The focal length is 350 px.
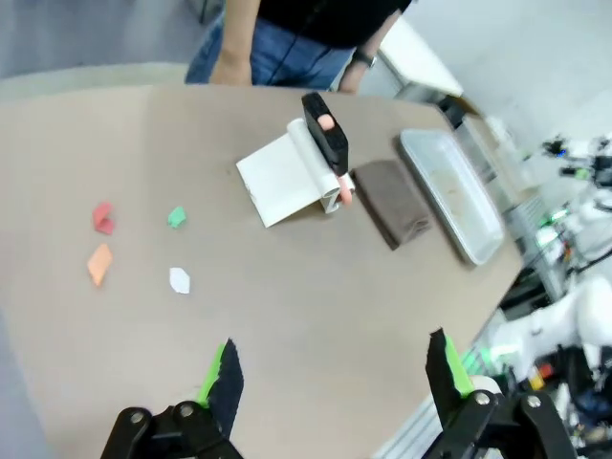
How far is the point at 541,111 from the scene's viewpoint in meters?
2.771

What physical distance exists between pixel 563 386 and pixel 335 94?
126.3 centimetres

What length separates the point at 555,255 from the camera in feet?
5.485

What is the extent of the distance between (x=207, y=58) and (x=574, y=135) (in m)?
3.481

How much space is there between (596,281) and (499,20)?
9.969ft

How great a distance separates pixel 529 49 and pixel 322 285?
364.7 centimetres

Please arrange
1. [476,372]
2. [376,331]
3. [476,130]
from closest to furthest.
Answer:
[376,331] < [476,372] < [476,130]

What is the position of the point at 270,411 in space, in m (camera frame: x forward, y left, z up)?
(0.345, 0.039, -0.193)

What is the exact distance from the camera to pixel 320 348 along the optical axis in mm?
420

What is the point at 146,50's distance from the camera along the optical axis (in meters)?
1.620

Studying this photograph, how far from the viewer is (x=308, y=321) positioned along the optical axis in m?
0.428

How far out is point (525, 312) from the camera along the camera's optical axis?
69.82 inches

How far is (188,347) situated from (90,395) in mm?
115

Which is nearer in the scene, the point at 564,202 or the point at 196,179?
the point at 196,179

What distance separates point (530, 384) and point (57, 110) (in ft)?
4.280

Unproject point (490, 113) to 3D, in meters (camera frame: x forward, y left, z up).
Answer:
(3.173, -1.949, 1.283)

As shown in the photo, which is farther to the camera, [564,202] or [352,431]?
[564,202]

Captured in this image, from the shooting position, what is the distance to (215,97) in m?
0.515

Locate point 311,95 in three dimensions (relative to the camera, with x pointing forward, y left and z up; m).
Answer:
(0.380, -0.006, 0.161)

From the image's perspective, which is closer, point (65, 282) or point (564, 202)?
point (65, 282)

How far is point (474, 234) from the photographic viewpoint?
0.804m

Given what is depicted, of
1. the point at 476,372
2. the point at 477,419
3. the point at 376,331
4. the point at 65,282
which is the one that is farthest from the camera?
the point at 476,372

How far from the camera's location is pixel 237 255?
41.4 cm
